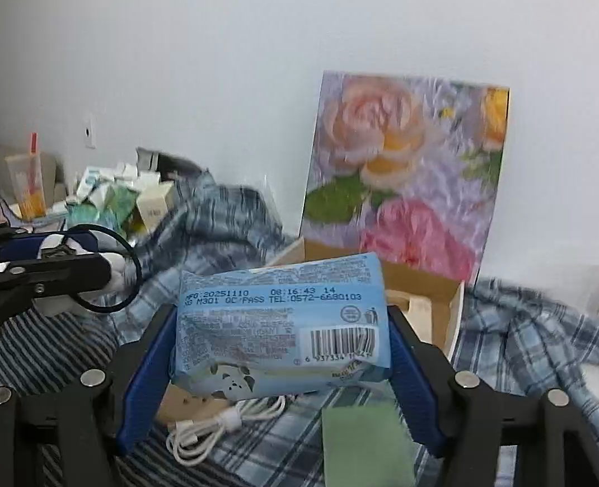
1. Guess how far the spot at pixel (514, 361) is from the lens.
31 cm, roughly.
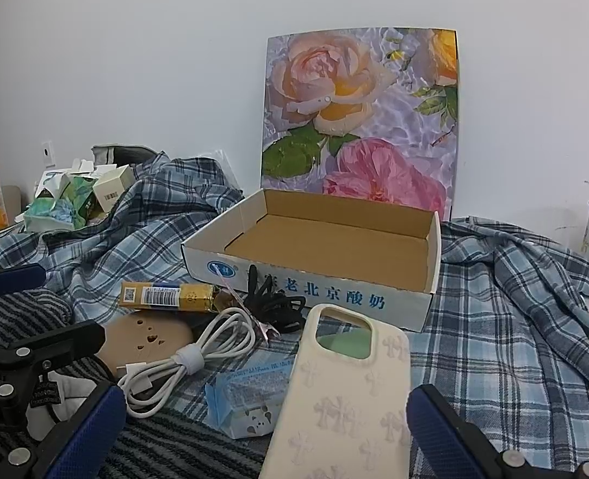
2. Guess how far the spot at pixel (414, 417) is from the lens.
10 cm, roughly.
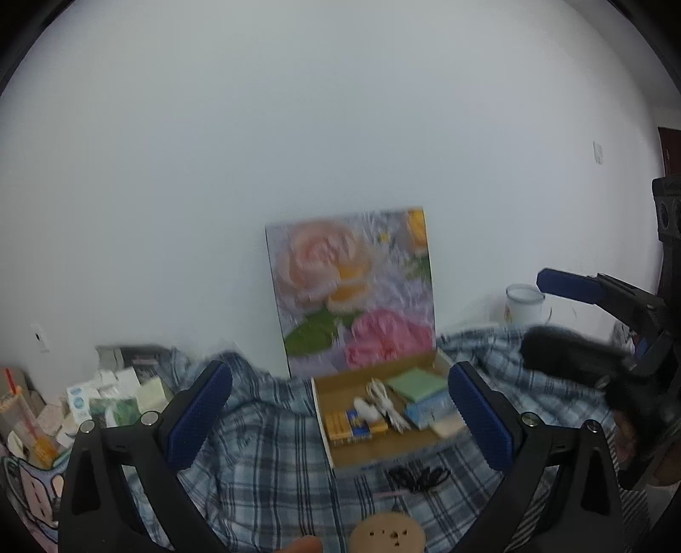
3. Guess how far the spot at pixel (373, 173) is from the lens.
46 cm, roughly.
